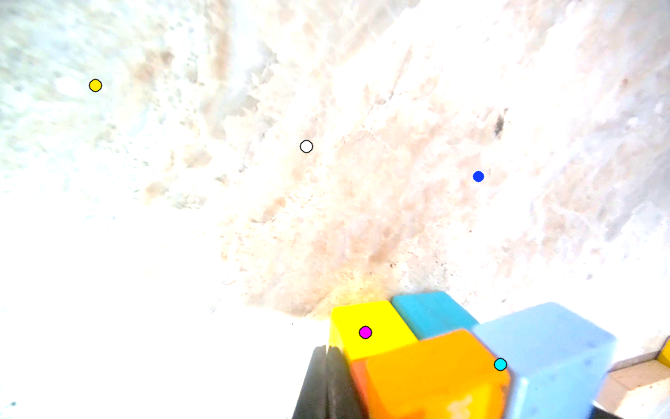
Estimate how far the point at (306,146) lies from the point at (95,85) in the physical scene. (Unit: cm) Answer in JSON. {"value_cm": 6.1}
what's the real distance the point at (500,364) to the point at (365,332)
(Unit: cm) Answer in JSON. {"value_cm": 4.6}
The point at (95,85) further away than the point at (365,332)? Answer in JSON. {"value": false}
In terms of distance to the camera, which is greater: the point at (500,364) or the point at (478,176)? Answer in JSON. {"value": "point at (478,176)"}
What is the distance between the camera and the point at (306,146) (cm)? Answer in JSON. {"value_cm": 8.4}
